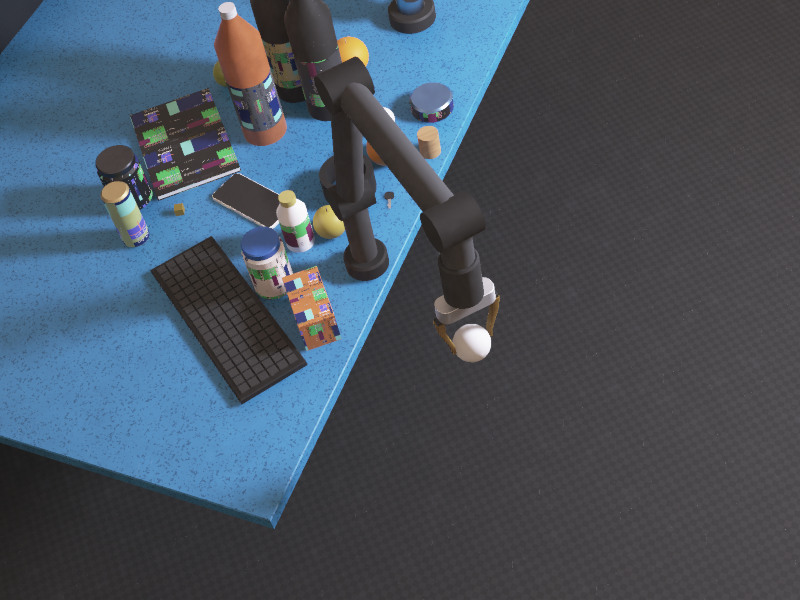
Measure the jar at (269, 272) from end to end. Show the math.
True size: about 13.1 cm
Opposite edges: (255, 228), (278, 297)
Size in pixels = sqrt((278 - 255)^2 + (297 - 228)^2) = 73 px
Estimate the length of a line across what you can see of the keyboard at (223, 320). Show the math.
True size: about 12.8 cm
Opposite edges: (197, 338), (257, 297)
Size in pixels = sqrt((257 - 197)^2 + (338 - 297)^2) = 73 px
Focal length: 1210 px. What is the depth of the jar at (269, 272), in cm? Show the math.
Distance from the camera = focal length * true size / size in pixels = 1210 * 13.1 / 73 = 217.1 cm
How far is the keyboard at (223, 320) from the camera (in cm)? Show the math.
Distance from the camera = focal length * true size / size in pixels = 1210 * 12.8 / 73 = 212.2 cm
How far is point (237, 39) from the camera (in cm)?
219.8
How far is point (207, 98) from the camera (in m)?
2.483
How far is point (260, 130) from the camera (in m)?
2.361
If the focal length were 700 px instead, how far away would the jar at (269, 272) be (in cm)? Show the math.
Distance from the camera = focal length * true size / size in pixels = 700 * 13.1 / 73 = 125.6 cm
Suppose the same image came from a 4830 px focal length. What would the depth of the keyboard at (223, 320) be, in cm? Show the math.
Distance from the camera = focal length * true size / size in pixels = 4830 * 12.8 / 73 = 846.9 cm
